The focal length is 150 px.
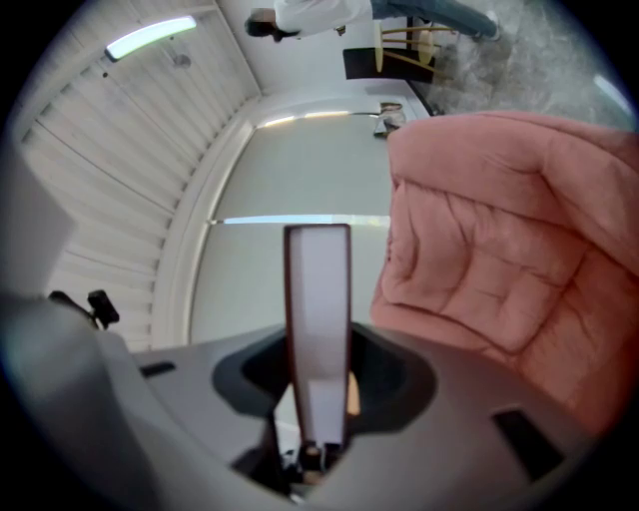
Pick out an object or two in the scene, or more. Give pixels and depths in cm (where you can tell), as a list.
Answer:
- book (318,299): 7.8 cm
- cushion (499,250)

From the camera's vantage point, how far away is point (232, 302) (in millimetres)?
1146

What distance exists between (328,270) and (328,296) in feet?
0.046

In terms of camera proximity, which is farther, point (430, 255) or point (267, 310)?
point (267, 310)

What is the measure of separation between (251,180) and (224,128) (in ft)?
4.122

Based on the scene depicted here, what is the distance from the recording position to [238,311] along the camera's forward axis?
1.113 metres

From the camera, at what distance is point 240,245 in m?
1.289

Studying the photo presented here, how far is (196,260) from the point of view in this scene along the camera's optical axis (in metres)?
1.322

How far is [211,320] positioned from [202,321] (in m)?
0.143

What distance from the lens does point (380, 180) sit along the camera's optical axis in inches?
47.04

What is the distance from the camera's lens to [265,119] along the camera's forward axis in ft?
5.828

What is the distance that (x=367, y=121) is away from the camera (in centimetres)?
147.3

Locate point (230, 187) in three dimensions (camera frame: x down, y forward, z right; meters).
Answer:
(-0.800, 1.574, -1.124)

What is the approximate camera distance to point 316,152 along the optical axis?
143.9cm

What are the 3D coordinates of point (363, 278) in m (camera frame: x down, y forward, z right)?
(0.180, 1.003, 0.284)

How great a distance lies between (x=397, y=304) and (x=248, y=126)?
288.6cm

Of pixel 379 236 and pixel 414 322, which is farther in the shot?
pixel 379 236

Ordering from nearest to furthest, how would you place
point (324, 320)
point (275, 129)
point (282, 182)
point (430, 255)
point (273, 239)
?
point (324, 320)
point (430, 255)
point (273, 239)
point (282, 182)
point (275, 129)
